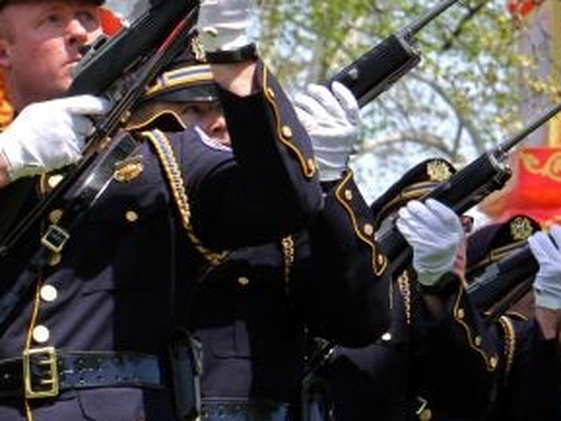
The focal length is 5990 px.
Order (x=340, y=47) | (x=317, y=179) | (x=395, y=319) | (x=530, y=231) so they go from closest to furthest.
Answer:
1. (x=317, y=179)
2. (x=395, y=319)
3. (x=530, y=231)
4. (x=340, y=47)

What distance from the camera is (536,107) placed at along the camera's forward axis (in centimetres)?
2822

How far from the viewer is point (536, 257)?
16.3 metres

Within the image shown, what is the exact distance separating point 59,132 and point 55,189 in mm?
313

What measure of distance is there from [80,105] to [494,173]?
16.5ft

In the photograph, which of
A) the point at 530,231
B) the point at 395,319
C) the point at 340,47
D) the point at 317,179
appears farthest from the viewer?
the point at 340,47

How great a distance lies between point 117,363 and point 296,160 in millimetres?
474

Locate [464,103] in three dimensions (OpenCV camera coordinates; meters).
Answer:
(0.94, -0.54, 30.43)

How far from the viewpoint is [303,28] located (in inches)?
1491

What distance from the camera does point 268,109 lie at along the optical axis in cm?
1039

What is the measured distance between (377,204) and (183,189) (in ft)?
16.0

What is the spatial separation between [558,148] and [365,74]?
14813mm

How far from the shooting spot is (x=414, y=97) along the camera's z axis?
45.7m

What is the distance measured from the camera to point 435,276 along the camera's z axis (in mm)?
14417

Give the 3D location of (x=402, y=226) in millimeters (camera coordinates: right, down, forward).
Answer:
(294, 37, 14403)

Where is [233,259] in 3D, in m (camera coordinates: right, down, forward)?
(-0.09, 0.10, 12.07)

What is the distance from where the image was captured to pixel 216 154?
10832mm

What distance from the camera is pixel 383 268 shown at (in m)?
11.6

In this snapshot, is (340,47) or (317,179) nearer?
(317,179)

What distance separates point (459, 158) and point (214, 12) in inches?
1364

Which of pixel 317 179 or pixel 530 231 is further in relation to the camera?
pixel 530 231

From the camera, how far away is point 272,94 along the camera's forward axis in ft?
34.2
